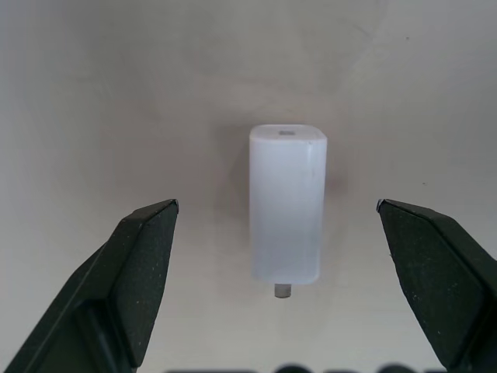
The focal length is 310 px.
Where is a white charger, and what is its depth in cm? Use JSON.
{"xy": [287, 203], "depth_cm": 9.4}
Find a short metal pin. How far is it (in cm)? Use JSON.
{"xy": [283, 291], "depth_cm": 11.7}
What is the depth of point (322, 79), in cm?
10.9
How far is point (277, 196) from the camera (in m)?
0.093
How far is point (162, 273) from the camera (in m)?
0.086
